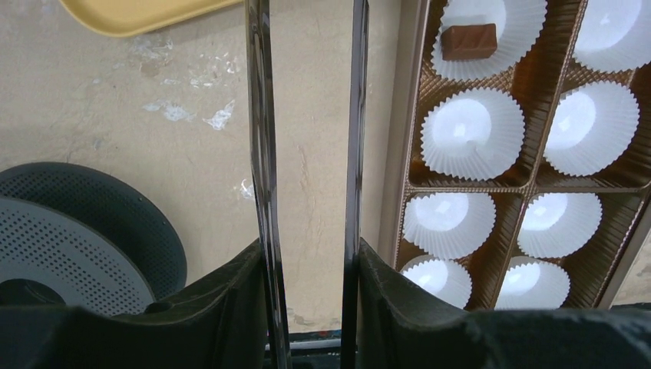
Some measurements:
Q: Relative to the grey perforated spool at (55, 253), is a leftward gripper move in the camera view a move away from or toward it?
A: toward
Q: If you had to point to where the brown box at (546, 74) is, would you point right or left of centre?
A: right
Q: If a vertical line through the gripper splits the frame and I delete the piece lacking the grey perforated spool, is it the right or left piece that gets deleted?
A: right
